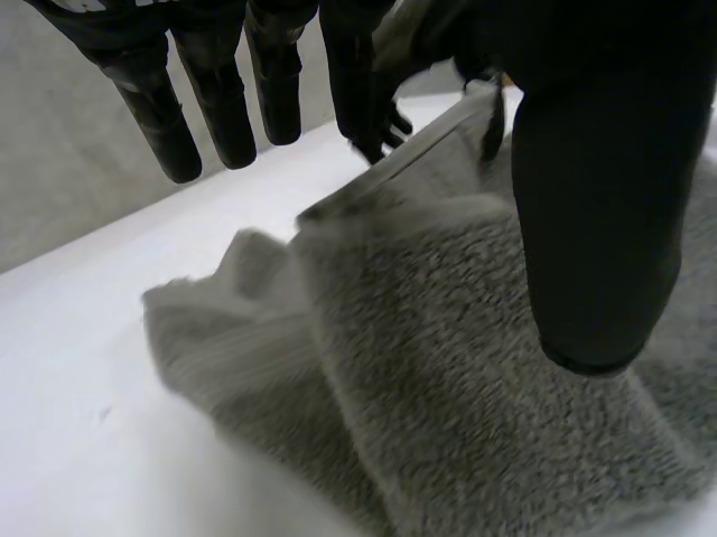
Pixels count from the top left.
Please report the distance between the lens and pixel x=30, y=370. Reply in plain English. Looking through the camera, pixel x=30, y=370 is about 15.7 inches away.
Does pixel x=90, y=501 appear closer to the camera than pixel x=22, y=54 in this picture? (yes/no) Yes
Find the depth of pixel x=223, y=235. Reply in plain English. Along the camera's viewing axis, pixel x=223, y=235 is 22.5 inches out.
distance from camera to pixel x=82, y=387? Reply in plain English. The photo places pixel x=82, y=387 at a depth of 14.4 inches.
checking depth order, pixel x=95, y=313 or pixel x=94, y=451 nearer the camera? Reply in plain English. Comparing pixel x=95, y=313 and pixel x=94, y=451, the smaller distance from the camera belongs to pixel x=94, y=451.
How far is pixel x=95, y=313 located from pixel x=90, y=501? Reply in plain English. The distance of pixel x=95, y=313 from pixel x=90, y=501 is about 9.7 inches.
